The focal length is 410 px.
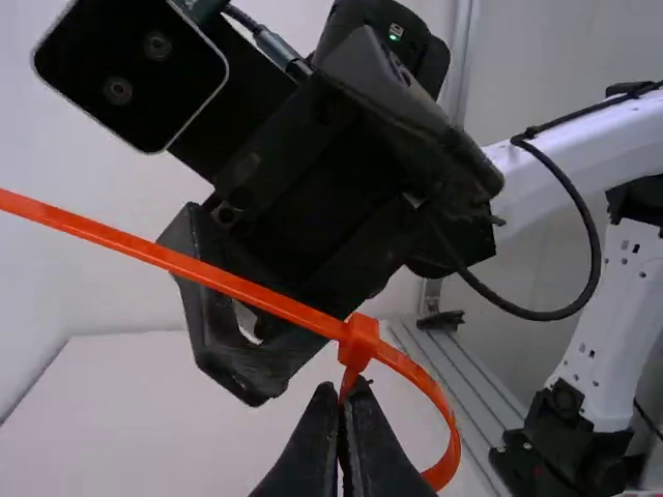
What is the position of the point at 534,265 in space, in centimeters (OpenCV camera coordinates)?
(49.0, 3.3, 101.9)

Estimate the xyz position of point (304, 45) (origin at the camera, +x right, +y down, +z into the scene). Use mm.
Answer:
(-68, -390, 756)

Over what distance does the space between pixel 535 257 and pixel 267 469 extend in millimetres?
800

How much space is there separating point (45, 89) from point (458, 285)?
910mm

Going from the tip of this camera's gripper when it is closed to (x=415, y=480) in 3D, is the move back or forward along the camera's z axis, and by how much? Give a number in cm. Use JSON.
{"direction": "back", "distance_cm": 4.0}

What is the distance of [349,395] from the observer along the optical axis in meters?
0.08

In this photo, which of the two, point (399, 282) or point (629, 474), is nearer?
point (629, 474)

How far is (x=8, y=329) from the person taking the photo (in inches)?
25.58

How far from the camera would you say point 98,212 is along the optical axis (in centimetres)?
78.3

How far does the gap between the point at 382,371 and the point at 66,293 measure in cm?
66.0

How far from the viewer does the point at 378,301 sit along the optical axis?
961 millimetres

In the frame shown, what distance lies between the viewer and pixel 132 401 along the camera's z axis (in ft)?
2.18

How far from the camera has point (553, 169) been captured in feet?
0.88

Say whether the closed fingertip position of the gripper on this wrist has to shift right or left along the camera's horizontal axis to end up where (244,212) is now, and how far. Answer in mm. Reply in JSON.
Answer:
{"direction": "left", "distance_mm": 34}

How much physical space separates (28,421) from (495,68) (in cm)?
103.7

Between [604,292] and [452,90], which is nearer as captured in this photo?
[604,292]

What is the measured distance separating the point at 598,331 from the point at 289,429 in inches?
17.74

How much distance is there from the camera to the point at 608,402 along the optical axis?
37.8cm

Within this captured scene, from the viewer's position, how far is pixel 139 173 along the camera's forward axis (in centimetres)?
77.6

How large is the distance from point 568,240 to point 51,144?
1.14 meters

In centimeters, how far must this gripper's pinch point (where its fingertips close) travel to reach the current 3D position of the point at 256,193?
7.7

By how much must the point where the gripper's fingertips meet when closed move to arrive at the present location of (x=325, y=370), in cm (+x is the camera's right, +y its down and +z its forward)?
(-2.9, 19.1, 68.0)

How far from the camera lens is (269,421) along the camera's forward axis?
63.6cm

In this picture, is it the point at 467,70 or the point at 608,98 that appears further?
the point at 467,70

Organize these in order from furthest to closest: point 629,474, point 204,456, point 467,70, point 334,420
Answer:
point 467,70, point 204,456, point 629,474, point 334,420

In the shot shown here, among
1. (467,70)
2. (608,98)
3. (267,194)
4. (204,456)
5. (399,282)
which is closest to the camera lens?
(267,194)

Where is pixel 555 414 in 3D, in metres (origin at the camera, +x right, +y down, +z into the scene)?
(0.220, 0.166, 0.409)
